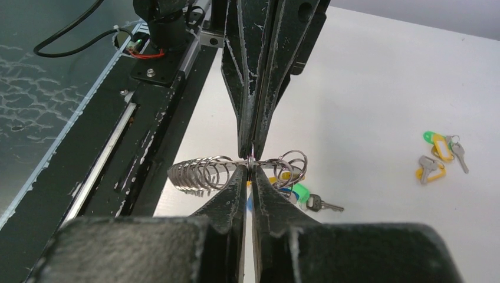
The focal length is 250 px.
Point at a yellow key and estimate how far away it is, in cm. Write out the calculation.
Location: (440, 141)
Opposite edges: (436, 135), (448, 162)
Span in the image = sqrt((448 - 436)**2 + (162 - 135)**2) = 30 px
True span ~ 4.7 cm
Depth = focal length * true span / span in the image = 250 * 4.7 / 30 = 39.2 cm
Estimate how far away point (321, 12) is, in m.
0.155
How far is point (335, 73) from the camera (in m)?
0.476
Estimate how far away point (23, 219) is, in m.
0.298
